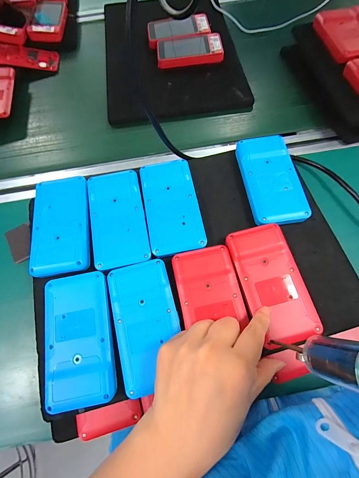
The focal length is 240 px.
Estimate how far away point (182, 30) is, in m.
0.46
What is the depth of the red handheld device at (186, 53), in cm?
44.4
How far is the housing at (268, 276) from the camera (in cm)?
24.5
